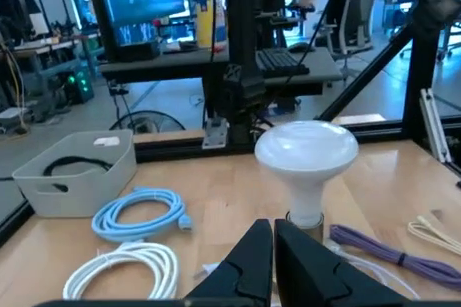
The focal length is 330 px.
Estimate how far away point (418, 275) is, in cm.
35.9
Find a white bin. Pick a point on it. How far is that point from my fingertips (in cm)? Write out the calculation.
Where the fingertips would meet: pixel (269, 229), depth ≈ 11.0 cm
White bin: pixel (95, 185), depth ≈ 51.2 cm
Ahead = object depth - fingertip depth = 51.2 - 11.0 = 40.2 cm
Right of the fingertips ≈ -23.8 cm
Down from the fingertips ≈ 0.0 cm
Total distance = sqrt(ahead^2 + right^2 + down^2) = sqrt(40.2^2 + (-23.8)^2 + 0.0^2) = 46.7 cm
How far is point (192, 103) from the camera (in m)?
3.51
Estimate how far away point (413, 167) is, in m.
0.57
